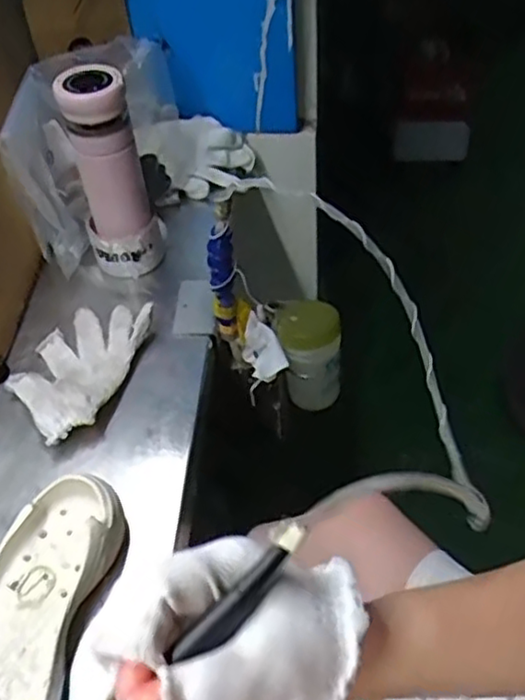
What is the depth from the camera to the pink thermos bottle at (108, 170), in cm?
75.2
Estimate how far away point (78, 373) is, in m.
0.69
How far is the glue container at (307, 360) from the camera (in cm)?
86.2
